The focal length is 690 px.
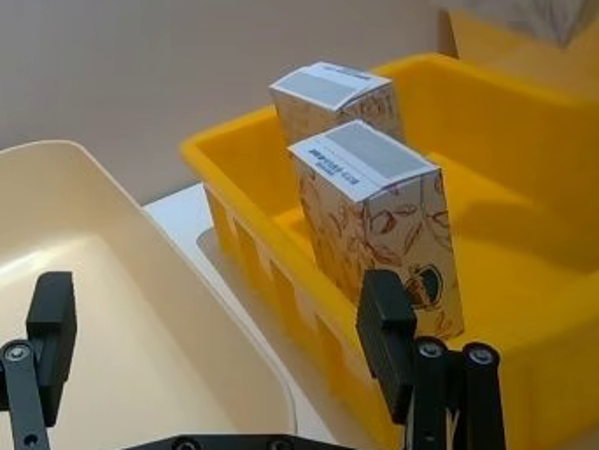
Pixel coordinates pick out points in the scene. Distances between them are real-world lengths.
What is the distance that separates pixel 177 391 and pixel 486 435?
0.201m

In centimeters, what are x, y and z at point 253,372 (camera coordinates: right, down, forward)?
(-1.7, 5.1, 24.7)

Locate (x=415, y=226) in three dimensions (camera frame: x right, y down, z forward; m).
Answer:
(0.042, 0.000, 0.265)

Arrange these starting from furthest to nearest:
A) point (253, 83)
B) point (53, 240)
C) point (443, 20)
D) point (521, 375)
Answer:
point (443, 20) → point (253, 83) → point (53, 240) → point (521, 375)

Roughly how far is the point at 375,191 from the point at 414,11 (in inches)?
13.93

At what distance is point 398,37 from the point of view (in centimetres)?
56.4

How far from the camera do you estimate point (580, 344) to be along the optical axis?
24.8 cm

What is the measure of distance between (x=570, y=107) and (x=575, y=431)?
15.6cm

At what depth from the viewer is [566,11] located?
282 mm

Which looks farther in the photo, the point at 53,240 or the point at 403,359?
the point at 53,240

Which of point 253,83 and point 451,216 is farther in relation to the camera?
point 253,83

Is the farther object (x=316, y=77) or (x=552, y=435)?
(x=316, y=77)

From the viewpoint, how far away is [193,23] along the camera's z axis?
0.471 metres

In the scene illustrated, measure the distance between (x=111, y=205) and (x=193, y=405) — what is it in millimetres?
137

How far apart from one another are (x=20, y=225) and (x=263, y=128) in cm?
17.7

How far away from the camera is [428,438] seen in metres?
0.150

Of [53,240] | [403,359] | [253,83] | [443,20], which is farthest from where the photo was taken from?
[443,20]

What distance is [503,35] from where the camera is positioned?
1.614 feet

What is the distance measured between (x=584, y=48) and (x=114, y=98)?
29.9cm

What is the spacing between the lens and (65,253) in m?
0.448

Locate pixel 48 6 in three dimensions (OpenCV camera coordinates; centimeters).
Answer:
(-16.1, -14.1, 41.7)

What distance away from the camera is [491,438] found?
0.499 ft

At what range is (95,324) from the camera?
0.379 m
